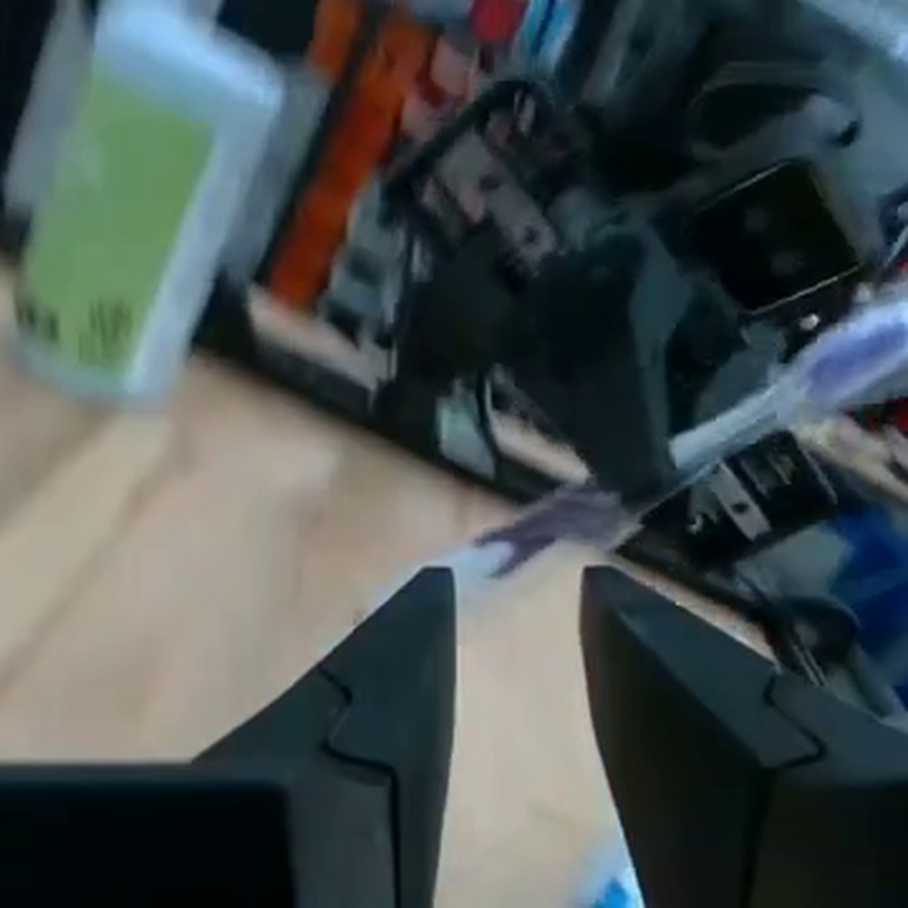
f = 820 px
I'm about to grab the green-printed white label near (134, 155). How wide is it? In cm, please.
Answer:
roughly 7.3 centimetres
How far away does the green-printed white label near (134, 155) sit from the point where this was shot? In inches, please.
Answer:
roughly 16.7 inches
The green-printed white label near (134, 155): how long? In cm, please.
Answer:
roughly 15.6 centimetres
